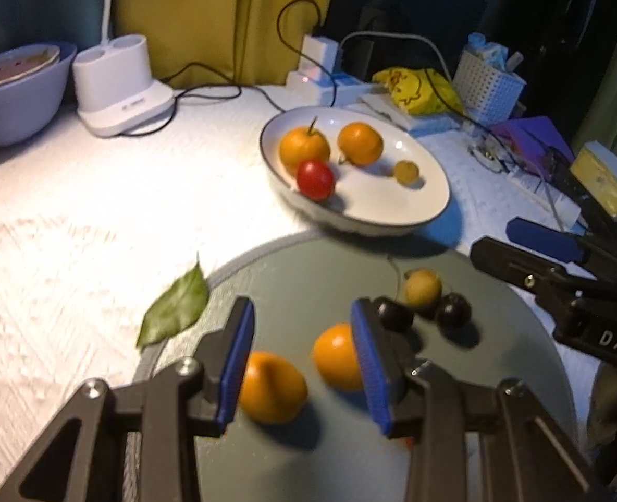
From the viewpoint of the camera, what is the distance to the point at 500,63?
39.9 centimetres

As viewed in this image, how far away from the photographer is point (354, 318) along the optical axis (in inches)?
4.60

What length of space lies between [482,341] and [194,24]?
0.431 meters

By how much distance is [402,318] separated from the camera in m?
0.178

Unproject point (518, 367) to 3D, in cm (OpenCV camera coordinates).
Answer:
(15.8, 9.0, 19.2)

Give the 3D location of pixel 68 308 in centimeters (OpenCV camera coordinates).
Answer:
(-14.4, 3.8, 15.0)

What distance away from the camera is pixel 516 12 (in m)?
0.579

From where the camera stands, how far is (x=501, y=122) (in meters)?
0.428

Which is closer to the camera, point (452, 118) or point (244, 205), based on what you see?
point (244, 205)

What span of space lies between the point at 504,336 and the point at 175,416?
0.236 metres

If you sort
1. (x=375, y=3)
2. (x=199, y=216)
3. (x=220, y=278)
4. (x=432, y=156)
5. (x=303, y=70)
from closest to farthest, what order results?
(x=220, y=278), (x=199, y=216), (x=432, y=156), (x=303, y=70), (x=375, y=3)

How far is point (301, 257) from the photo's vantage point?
0.219 metres

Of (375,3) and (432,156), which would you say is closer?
(432,156)

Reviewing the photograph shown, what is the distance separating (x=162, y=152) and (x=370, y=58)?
0.311m

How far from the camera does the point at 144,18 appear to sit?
256 millimetres

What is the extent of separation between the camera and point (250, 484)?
0.122m

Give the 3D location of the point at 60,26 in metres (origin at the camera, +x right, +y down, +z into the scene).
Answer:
(-0.276, -0.242, 0.204)

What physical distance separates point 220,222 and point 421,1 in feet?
1.939

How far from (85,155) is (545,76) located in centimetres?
120.1

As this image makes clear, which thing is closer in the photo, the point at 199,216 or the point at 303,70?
the point at 199,216

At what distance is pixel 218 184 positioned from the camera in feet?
0.822

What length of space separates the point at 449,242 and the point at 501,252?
5.06 inches

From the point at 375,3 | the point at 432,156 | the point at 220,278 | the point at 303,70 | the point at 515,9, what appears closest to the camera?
the point at 220,278
